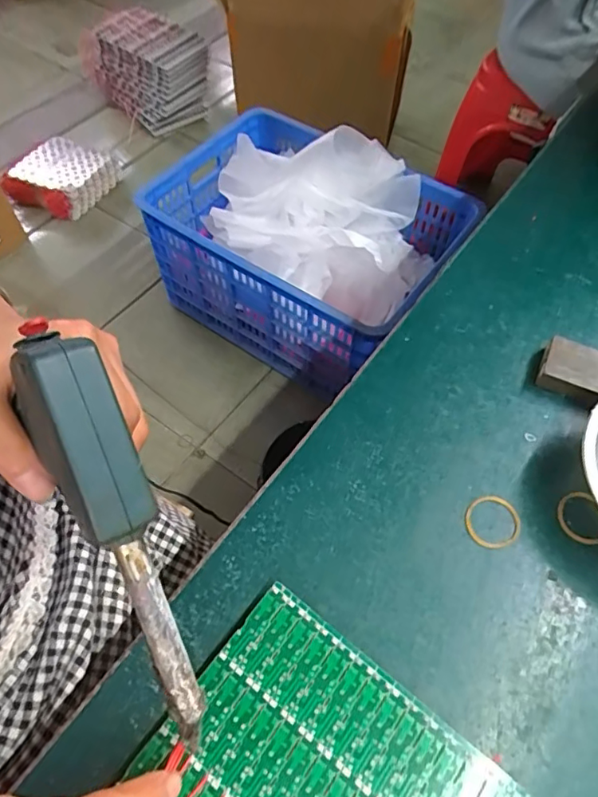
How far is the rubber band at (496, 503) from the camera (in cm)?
31.1
